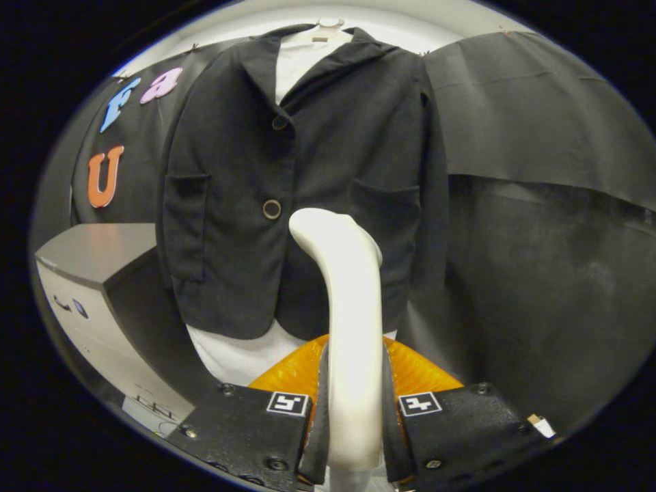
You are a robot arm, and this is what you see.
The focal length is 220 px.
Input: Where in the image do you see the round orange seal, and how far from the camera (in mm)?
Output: I can't find the round orange seal in this picture.
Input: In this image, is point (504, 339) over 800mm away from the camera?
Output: no
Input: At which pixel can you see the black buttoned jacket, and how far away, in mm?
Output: (299, 171), 231mm
